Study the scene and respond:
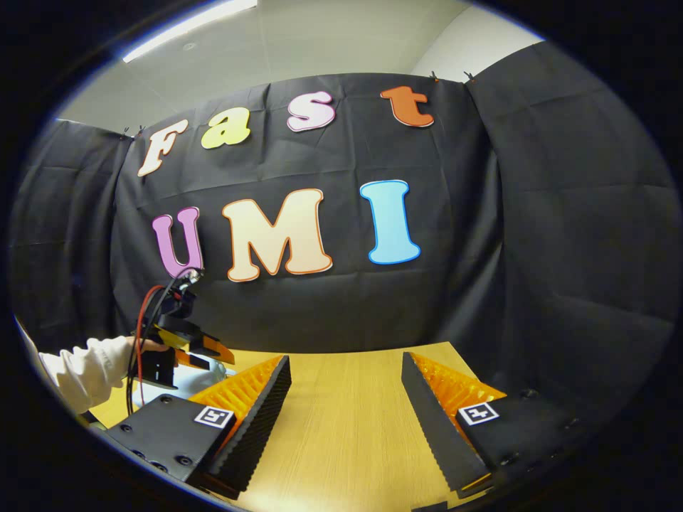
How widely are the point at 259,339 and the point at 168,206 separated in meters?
0.76

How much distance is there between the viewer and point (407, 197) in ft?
2.42

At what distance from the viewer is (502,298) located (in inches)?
28.09

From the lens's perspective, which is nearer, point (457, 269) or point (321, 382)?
point (321, 382)

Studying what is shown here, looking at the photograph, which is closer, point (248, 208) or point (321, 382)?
point (321, 382)

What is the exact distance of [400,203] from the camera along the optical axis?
2.412 ft

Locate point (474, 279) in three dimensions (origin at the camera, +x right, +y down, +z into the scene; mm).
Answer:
(491, 95, 734)

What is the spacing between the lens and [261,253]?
760mm

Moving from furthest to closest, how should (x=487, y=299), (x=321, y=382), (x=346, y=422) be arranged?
1. (x=487, y=299)
2. (x=321, y=382)
3. (x=346, y=422)

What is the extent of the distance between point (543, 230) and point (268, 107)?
1.24m

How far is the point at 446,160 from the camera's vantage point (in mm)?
714

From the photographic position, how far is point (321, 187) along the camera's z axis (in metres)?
0.77

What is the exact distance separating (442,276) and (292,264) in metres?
0.52

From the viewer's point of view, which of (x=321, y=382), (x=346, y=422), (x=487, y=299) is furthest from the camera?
(x=487, y=299)

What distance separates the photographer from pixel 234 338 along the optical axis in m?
0.79

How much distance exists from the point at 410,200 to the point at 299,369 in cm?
76.0

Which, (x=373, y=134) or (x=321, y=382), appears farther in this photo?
(x=373, y=134)

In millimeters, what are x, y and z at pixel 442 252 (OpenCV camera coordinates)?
(347, -14, 724)

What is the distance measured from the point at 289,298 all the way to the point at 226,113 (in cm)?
105.1

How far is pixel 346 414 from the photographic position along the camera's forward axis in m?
0.44

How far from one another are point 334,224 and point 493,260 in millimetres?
612

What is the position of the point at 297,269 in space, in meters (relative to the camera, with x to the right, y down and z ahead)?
(-0.148, 0.050, 0.755)

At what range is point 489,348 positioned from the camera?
738mm
